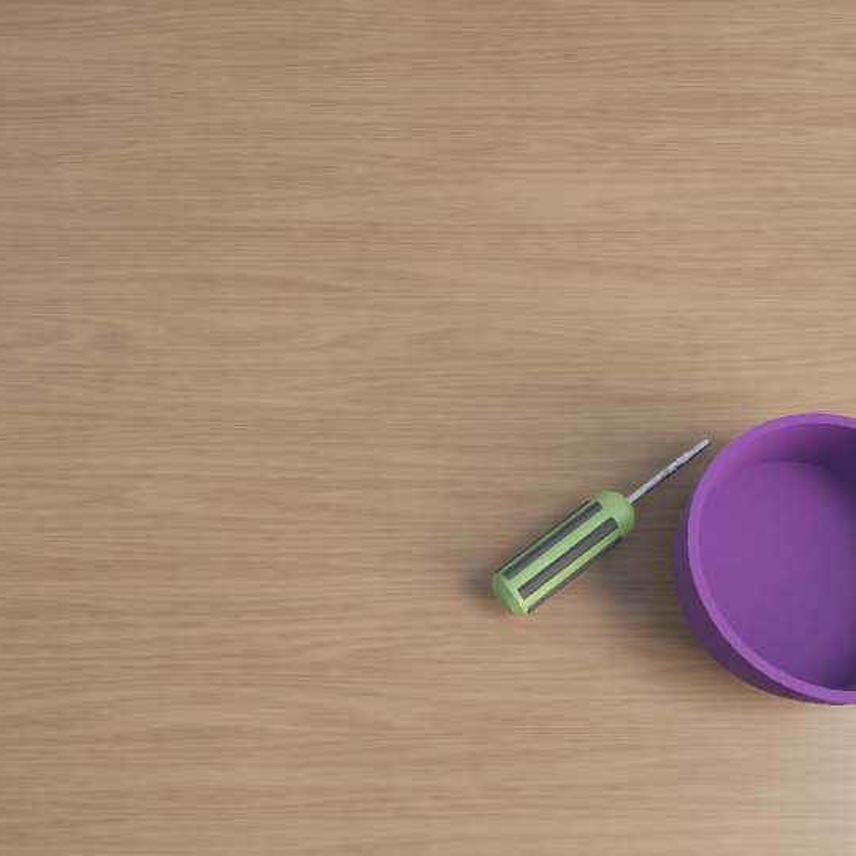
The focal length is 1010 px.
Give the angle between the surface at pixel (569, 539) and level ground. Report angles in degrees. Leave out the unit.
8
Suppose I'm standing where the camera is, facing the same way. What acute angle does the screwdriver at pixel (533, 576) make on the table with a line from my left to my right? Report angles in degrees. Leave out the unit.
37
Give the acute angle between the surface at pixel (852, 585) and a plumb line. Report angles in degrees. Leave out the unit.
90
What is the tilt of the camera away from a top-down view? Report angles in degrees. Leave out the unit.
20
